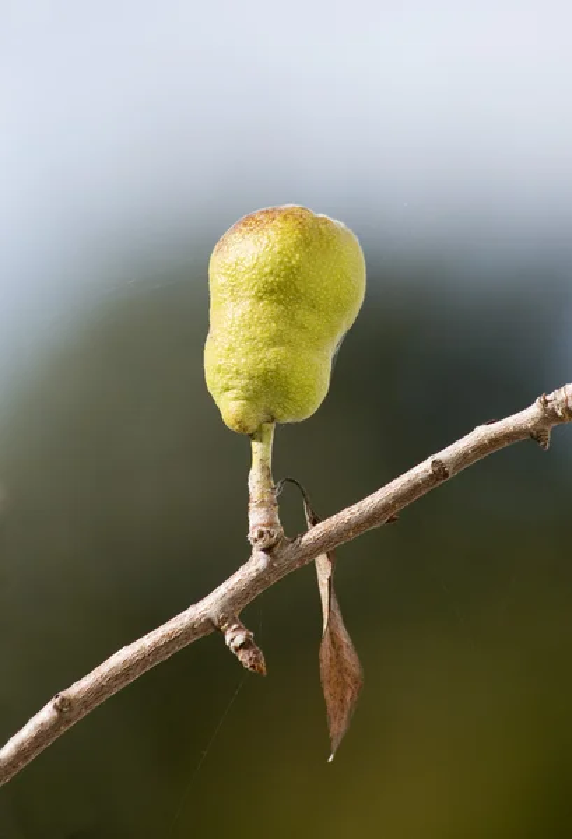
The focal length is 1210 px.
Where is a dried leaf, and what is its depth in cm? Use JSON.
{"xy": [334, 652], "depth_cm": 16.6}
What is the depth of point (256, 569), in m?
0.153
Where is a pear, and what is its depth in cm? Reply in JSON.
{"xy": [277, 330], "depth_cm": 15.6}
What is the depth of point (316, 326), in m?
0.158
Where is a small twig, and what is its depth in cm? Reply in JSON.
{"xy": [244, 645], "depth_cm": 15.0}
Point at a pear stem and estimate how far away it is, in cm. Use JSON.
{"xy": [263, 492], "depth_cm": 15.9}
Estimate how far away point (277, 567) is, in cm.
15.3
